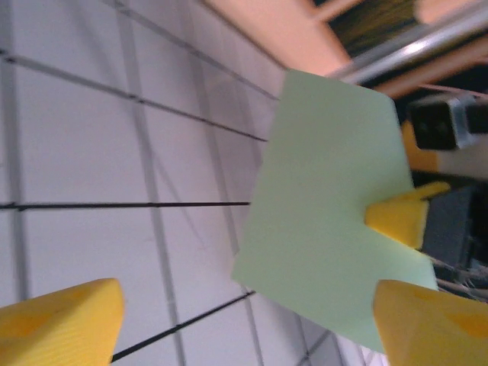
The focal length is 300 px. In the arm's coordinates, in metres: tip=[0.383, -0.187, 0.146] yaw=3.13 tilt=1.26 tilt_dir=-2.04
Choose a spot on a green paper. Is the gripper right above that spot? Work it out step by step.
Green paper: at (309, 255)
Going straight down, the gripper lands at: (41, 326)
Offset right in the image: about 0.125 m
Offset up in the image: about 0.053 m
Image right, in the arm's axes = (cos(yaw), sin(yaw)) = (cos(3.13), sin(3.13)) = (-1.000, 0.012)
Image up, in the arm's axes = (-sin(yaw), cos(yaw)) = (-0.012, -1.000)
Move = offset right * image right + offset up * image up = 0.125 * (-1.000, 0.012) + 0.053 * (-0.012, -1.000) = (-0.126, -0.051) m
Goal = tip + move = (0.383, -0.187) + (-0.126, -0.051) = (0.257, -0.238) m
Length of the move = sqrt((-0.126)^2 + (-0.051)^2) = 0.136 m
Lined up (within 0.02 m)? 0.136 >= 0.02, so no
